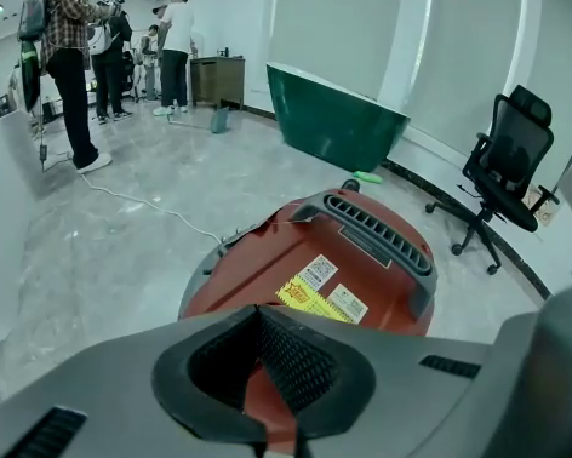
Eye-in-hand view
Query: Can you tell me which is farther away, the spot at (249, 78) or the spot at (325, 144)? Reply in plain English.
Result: The spot at (249, 78) is the more distant one.
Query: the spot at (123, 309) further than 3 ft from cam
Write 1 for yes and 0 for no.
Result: 0
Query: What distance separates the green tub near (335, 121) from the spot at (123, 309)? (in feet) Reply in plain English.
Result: I'd say 5.1 ft.
